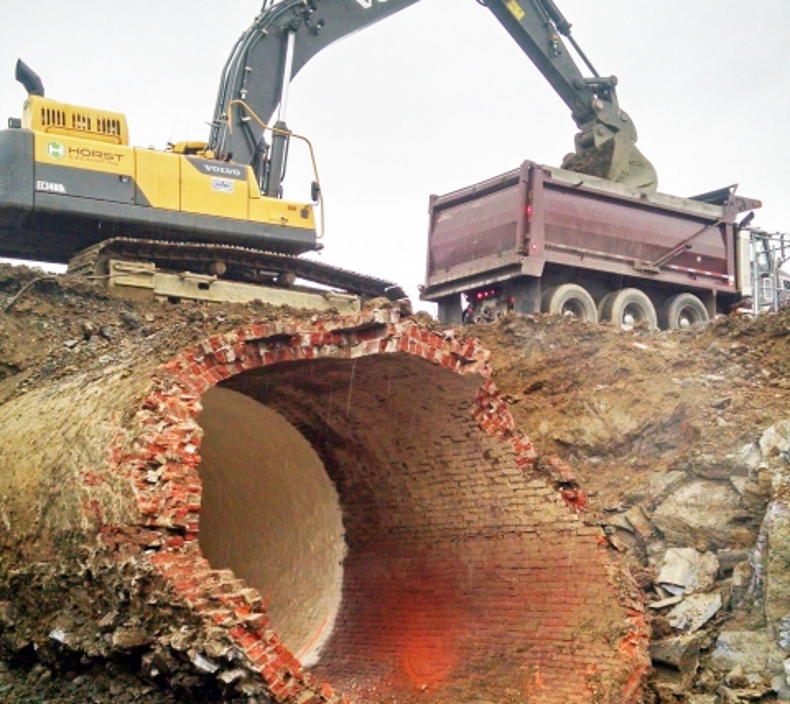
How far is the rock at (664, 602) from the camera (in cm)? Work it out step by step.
Edges: (647, 607), (682, 598)
Real span ≈ 25.4 cm
Apparent span = √((682 − 647)² + (607 − 598)²) = 36 px
Focal length ≈ 1030 px
Distance from the camera = focal length × real span ÷ apparent span = 1030 × 25.4 ÷ 36 = 726.7 cm
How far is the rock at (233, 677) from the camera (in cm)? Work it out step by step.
Edges: (216, 678), (246, 674)
Real span ≈ 14.9 cm
Apparent span = √((246 − 216)² + (678 − 674)²) = 30 px
Distance from the camera = focal length × real span ÷ apparent span = 1030 × 14.9 ÷ 30 = 511.6 cm
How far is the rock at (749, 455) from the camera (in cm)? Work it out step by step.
Edges: (748, 443), (748, 471)
Real span ≈ 22.7 cm
Apparent span = 471 − 443 = 28 px
Distance from the camera = focal length × real span ÷ apparent span = 1030 × 22.7 ÷ 28 = 835.0 cm
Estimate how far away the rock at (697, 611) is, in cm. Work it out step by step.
Edges: (673, 628), (717, 591)
Real span ≈ 39.9 cm
Apparent span = √((717 − 673)² + (628 − 591)²) = 57 px
Distance from the camera = focal length × real span ÷ apparent span = 1030 × 39.9 ÷ 57 = 721.0 cm
